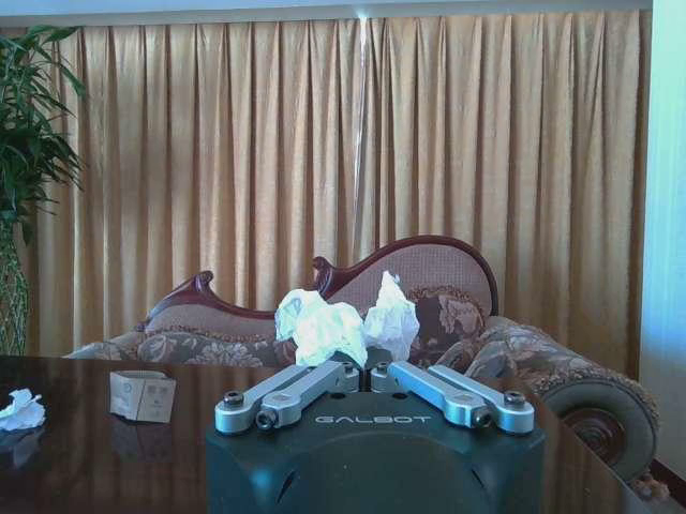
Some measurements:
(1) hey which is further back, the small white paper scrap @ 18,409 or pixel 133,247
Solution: pixel 133,247
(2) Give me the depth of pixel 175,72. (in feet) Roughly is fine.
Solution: It's about 8 feet away.
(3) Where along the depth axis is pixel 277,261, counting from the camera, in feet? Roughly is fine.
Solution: 8 feet or so.
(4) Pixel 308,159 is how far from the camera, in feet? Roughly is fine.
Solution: Somewhere near 8 feet.
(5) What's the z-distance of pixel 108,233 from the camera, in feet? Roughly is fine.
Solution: It's 9 feet away.
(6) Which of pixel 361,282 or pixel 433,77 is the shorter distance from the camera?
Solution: It looks like pixel 361,282 is nearer.
